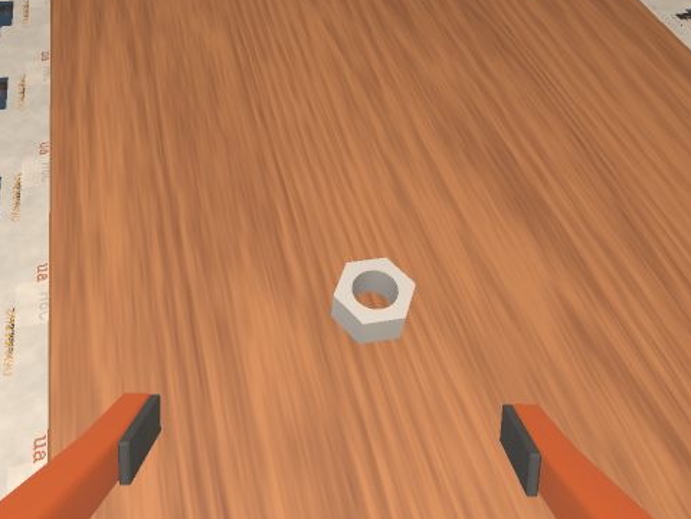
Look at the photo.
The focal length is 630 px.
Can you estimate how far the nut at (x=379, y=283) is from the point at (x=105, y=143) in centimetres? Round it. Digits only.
20
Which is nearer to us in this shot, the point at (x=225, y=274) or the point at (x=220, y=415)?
point at (x=220, y=415)
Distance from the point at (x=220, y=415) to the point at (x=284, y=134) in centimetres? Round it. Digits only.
20
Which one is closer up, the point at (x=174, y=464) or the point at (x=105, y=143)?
point at (x=174, y=464)
